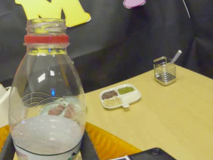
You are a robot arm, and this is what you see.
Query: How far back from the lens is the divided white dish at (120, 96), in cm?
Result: 66.5 centimetres.
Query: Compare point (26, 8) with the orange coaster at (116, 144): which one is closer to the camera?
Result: The orange coaster at (116, 144).
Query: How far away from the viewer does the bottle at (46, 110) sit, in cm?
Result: 9.4 centimetres.
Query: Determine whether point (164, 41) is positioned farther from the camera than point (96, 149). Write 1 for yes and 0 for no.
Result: 1
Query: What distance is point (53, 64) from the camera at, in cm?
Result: 9.6 centimetres.
